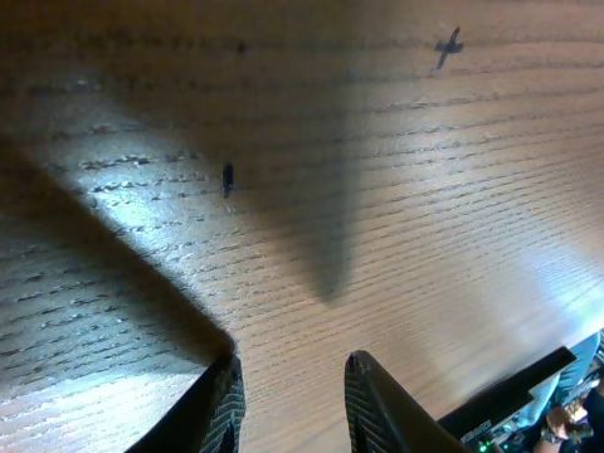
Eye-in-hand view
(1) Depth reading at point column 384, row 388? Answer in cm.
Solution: 7.3 centimetres.
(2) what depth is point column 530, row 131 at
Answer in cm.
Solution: 9.3 centimetres.
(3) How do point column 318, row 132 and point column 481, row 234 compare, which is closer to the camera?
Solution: Point column 318, row 132.
